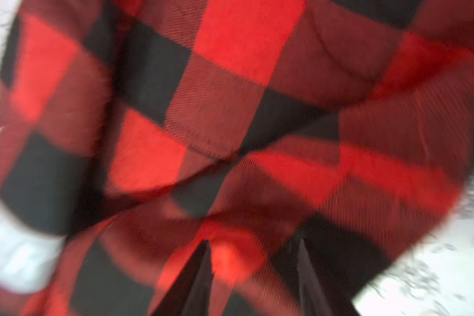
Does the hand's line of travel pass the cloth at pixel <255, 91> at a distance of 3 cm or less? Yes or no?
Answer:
No.
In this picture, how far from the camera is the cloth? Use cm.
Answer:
11.1
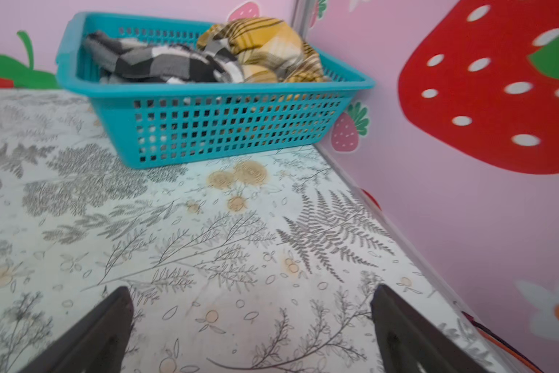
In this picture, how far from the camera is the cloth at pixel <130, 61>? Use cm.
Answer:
25.4
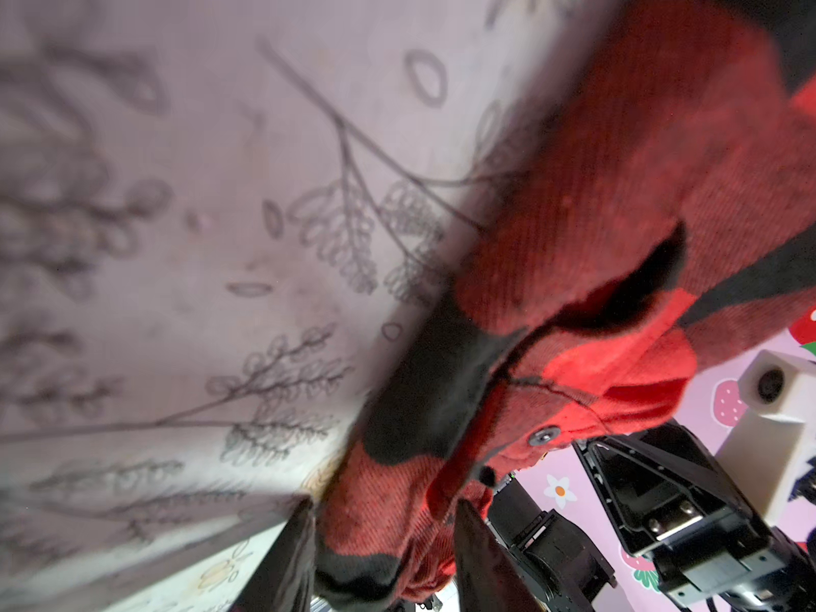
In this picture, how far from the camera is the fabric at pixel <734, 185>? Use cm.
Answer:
5.3
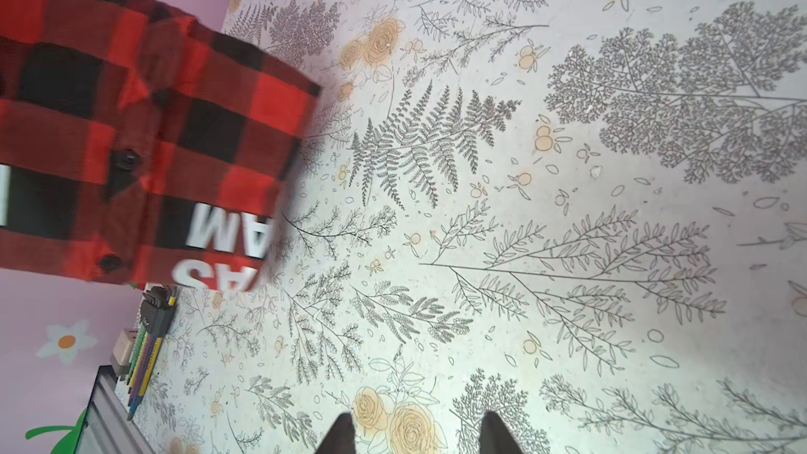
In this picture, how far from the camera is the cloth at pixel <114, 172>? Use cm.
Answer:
26.4
